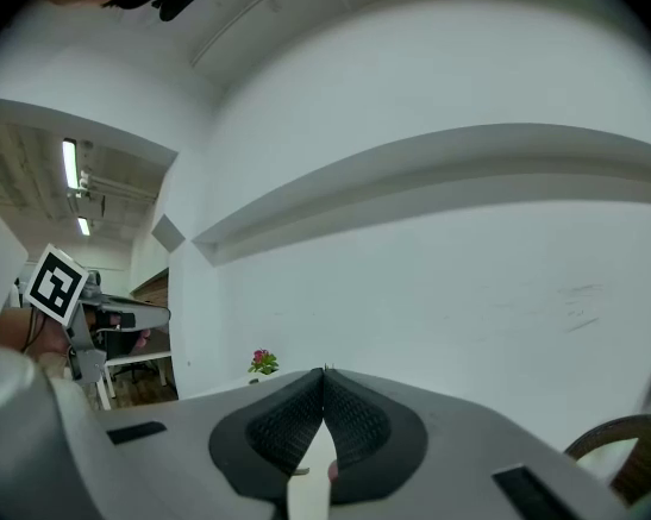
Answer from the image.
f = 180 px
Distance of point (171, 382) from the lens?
~157.3 cm
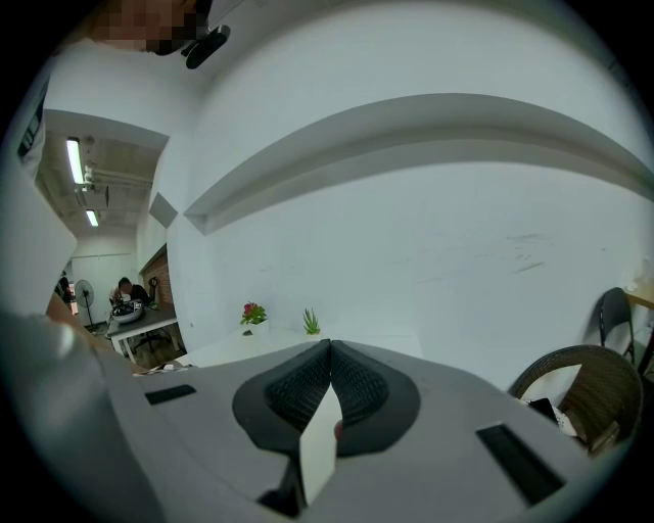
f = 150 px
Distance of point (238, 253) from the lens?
~78.7 cm
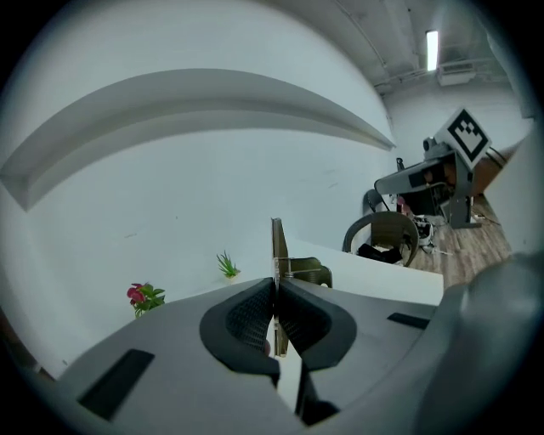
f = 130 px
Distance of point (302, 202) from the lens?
~71.4 cm
